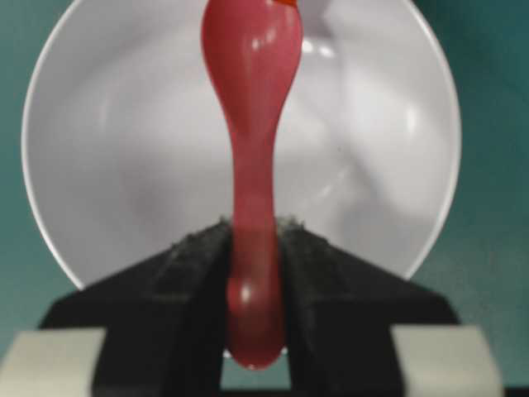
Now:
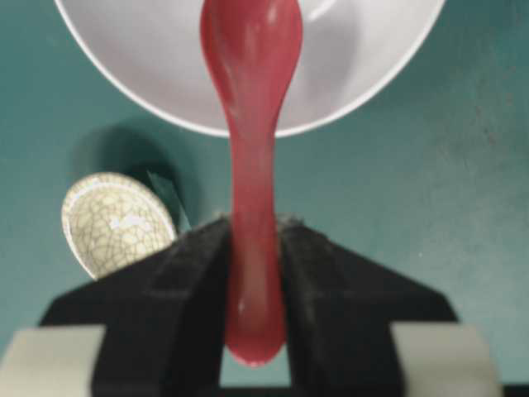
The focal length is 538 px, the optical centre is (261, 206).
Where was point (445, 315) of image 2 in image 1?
on the gripper
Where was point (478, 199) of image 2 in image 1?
out of view
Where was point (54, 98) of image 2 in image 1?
[20, 264]
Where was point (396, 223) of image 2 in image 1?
out of view
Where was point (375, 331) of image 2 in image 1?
on the gripper
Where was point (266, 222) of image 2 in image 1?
moved
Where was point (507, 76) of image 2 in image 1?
[480, 296]
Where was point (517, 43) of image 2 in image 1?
[491, 267]
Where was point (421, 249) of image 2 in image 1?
out of view
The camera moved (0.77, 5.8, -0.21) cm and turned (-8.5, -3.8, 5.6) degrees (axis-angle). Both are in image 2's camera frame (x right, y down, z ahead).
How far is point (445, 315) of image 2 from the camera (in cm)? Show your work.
Match in image 1: it moves with the camera, so can't triangulate
Estimated depth: about 7.9 cm
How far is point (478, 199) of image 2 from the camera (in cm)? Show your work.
Match in image 1: out of view, so can't triangulate
Estimated depth: about 29.4 cm
